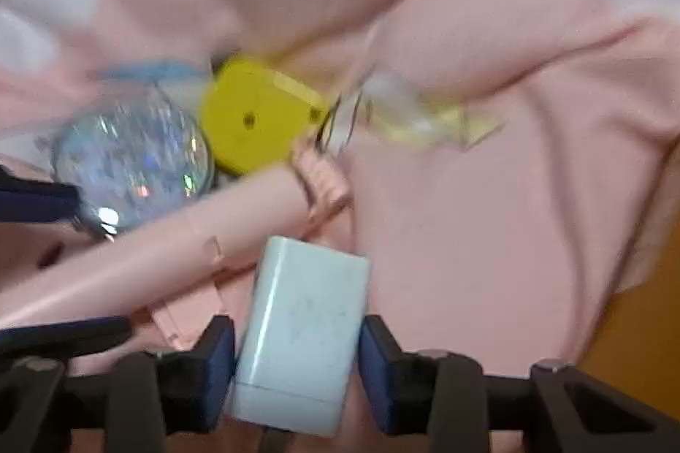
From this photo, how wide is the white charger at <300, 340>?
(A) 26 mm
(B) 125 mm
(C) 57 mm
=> A
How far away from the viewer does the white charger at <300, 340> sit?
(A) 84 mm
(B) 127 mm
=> B
